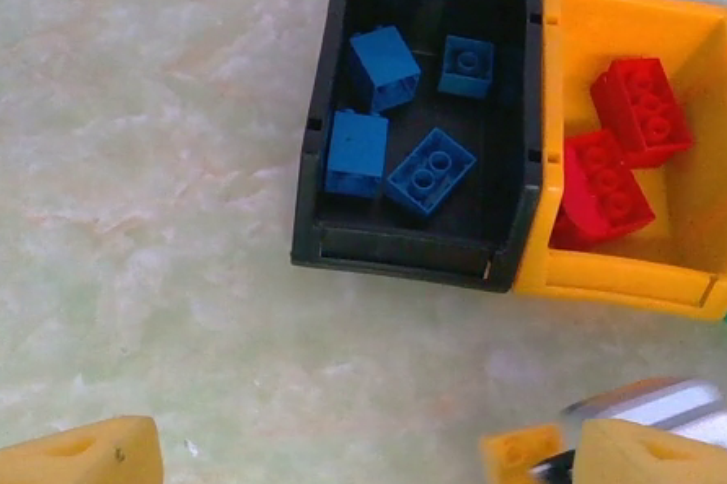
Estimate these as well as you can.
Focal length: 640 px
Return the name of the smaller real object: the blue brick at 434,168 or the orange bin at 706,193.
[a] the orange bin
[b] the blue brick

[b]

With the blue brick at 434,168 as the reference, is the orange bin at 706,193 to its left or right in the image?
[a] right
[b] left

[a]

